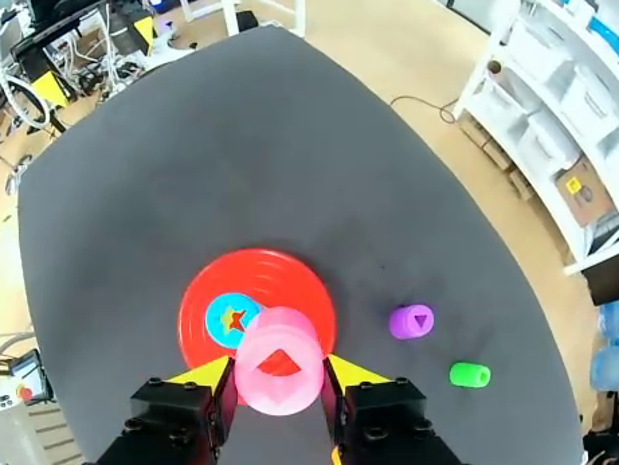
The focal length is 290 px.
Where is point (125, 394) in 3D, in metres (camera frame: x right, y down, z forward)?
(-0.224, 0.195, 0.252)

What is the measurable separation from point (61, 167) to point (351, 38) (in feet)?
6.45

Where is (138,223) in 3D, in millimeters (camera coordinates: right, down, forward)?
(-228, -16, 334)

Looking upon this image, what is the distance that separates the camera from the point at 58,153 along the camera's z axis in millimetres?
386

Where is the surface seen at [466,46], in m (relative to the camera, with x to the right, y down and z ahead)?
(1.345, -1.595, 1.740)

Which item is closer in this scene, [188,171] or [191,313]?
[191,313]

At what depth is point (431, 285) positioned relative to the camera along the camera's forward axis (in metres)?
0.31

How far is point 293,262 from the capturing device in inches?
11.76

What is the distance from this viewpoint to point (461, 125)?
4.417 ft

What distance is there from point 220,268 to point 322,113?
0.885 ft

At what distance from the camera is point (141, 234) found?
1.077 ft

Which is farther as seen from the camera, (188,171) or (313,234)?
(188,171)

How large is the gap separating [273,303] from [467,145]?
145.5 cm

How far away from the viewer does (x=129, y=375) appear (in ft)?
0.86

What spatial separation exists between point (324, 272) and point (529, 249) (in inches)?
51.98

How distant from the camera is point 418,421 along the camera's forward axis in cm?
6.7

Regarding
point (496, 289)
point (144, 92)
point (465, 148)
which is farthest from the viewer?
point (465, 148)

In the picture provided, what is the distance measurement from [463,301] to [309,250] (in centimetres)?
20.3

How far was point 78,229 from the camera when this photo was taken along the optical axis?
32.9 centimetres

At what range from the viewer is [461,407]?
25.9 cm

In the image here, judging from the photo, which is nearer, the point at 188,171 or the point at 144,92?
the point at 188,171

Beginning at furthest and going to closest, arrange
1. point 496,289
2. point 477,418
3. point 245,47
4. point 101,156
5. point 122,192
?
point 245,47, point 101,156, point 122,192, point 496,289, point 477,418

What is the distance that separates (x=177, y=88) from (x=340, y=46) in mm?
1623
